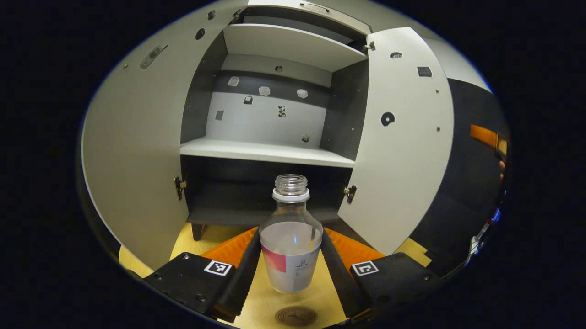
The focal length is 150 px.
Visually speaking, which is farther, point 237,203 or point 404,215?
point 237,203

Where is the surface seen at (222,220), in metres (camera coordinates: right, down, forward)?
(-0.165, 0.145, 0.295)

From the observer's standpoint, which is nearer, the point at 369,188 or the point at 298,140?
the point at 369,188

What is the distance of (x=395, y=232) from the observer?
218mm

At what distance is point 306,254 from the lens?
10.2 cm

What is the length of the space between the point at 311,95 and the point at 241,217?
58.2cm

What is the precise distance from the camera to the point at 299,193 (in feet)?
0.355

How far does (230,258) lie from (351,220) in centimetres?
35.0

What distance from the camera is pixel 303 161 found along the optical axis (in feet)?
1.059

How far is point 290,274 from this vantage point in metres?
0.105

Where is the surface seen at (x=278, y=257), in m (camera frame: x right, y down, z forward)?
(-0.012, 0.087, 0.100)

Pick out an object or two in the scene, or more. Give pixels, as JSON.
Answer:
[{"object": "round brown coaster", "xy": [296, 315]}]

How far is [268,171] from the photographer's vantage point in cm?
55.6

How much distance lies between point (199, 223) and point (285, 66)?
2.260 feet

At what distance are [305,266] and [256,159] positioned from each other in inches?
9.40

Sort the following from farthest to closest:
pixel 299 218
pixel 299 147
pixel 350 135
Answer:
pixel 299 147 > pixel 350 135 > pixel 299 218

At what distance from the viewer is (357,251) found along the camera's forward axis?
0.089 m

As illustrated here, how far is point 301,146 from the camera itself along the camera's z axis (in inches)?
21.23
